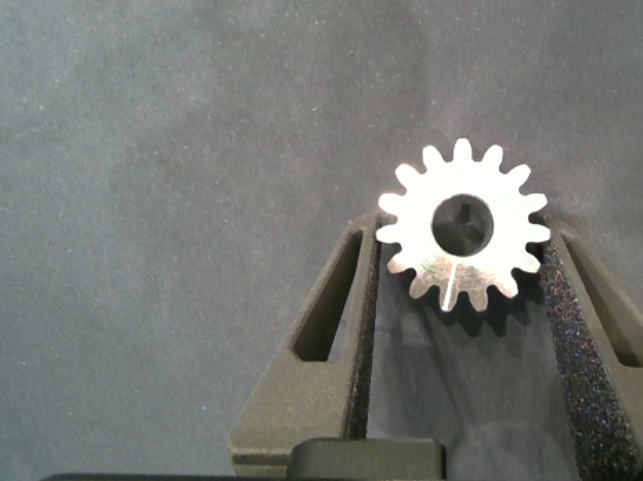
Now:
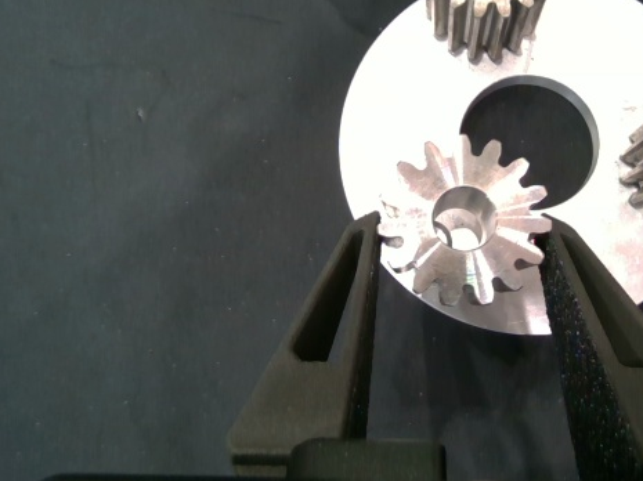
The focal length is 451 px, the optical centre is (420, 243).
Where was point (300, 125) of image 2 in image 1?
out of view
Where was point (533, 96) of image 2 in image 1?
out of view
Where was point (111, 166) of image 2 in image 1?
out of view
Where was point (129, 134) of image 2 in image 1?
out of view
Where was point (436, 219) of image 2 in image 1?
moved
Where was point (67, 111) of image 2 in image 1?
out of view
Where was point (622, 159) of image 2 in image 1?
out of view
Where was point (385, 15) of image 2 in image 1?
out of view
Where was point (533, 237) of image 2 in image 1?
on the gripper
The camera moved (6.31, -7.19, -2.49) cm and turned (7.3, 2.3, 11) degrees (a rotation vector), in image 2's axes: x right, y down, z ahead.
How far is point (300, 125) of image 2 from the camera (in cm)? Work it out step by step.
Match in image 1: out of view, so can't triangulate
Depth by eye ≈ 17.4 cm
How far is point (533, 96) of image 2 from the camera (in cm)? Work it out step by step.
Match in image 1: out of view, so can't triangulate
Depth by eye ≈ 17.4 cm
